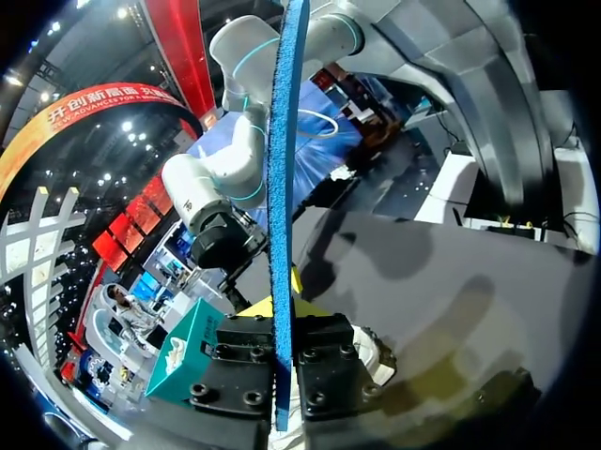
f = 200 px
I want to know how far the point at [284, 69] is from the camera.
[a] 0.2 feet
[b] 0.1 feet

a

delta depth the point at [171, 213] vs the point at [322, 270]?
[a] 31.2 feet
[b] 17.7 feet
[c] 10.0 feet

b

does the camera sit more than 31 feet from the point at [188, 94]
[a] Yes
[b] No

b

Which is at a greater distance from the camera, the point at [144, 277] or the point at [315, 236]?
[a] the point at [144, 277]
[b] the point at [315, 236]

a

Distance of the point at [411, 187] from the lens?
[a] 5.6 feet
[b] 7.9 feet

a

